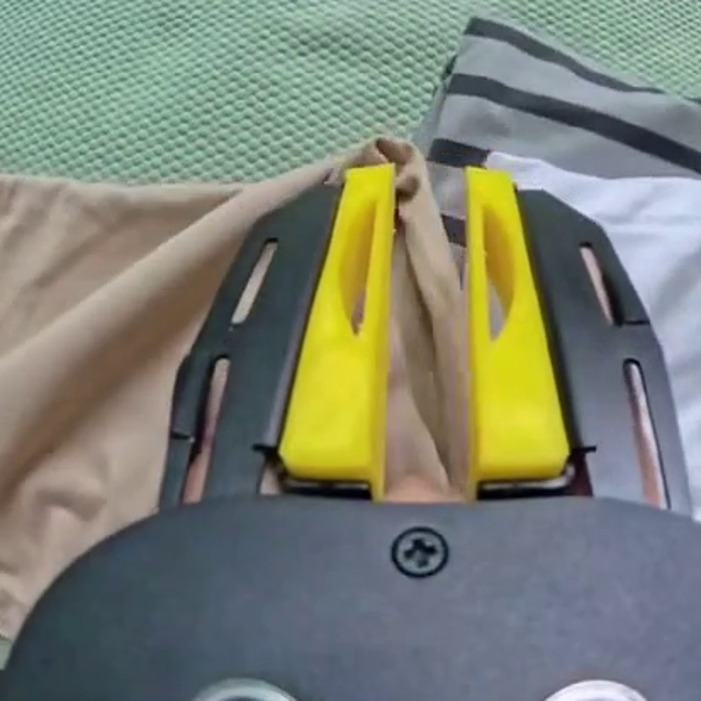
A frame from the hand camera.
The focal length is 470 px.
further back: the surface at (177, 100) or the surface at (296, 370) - the surface at (177, 100)
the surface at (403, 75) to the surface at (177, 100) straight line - 12 cm
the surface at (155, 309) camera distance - 19 cm
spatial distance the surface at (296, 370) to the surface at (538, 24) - 23 cm
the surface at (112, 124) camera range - 21 cm
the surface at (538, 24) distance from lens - 19 cm
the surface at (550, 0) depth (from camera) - 19 cm
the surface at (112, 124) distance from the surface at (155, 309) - 10 cm
